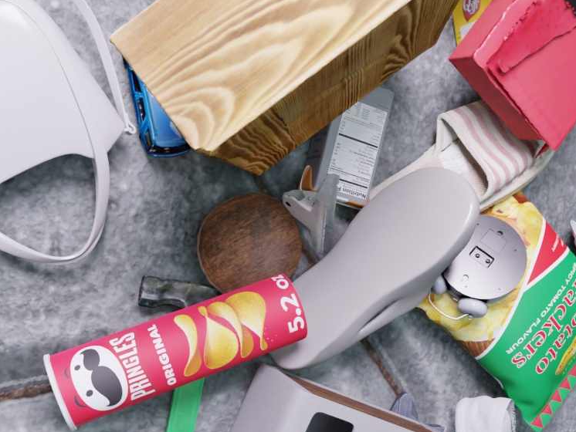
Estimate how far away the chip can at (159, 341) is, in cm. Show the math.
Opposite edges: (54, 394), (303, 308)
Physical size across the view ≈ 24.0 cm
Size in the image = √((303 − 54)² + (394 − 308)²) = 263 px
Focal length ≈ 710 px
Depth = focal length × physical size ÷ size in the image = 710 × 24.0 ÷ 263 = 64.8 cm
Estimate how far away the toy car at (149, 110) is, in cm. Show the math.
Opposite edges: (123, 61), (189, 150)
Physical size across the view ≈ 10.3 cm
Size in the image = √((189 − 123)² + (150 − 61)²) = 111 px
Depth = focal length × physical size ÷ size in the image = 710 × 10.3 ÷ 111 = 65.9 cm
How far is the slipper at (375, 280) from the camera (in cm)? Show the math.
Opposite edges: (463, 177), (282, 368)
Physical size across the view ≈ 26.9 cm
Size in the image = √((463 − 282)² + (368 − 177)²) = 263 px
Depth = focal length × physical size ÷ size in the image = 710 × 26.9 ÷ 263 = 72.6 cm
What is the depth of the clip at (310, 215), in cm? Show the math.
Opposite edges: (326, 175), (326, 254)
Physical size across the view ≈ 7.8 cm
Size in the image = 254 − 175 = 79 px
Depth = focal length × physical size ÷ size in the image = 710 × 7.8 ÷ 79 = 70.1 cm
